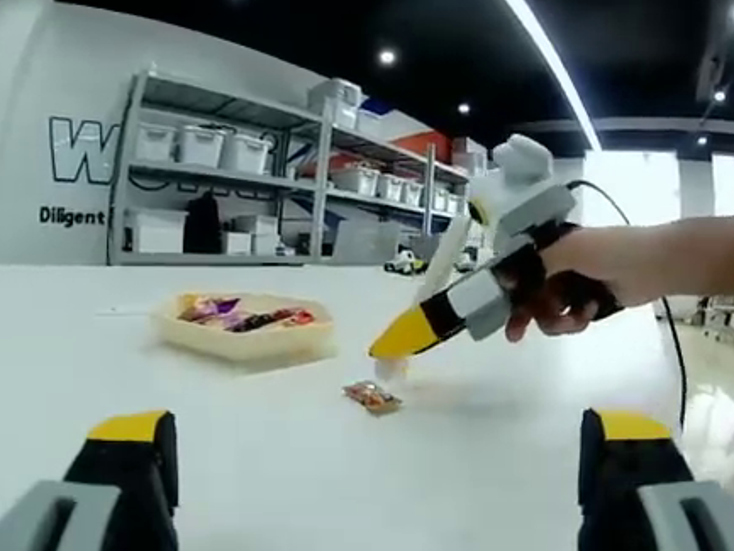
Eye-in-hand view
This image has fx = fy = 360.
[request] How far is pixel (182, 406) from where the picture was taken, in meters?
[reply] 0.21 meters
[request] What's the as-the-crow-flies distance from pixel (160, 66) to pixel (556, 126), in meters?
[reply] 5.12 meters
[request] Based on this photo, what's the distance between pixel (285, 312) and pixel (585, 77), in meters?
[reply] 4.36 meters
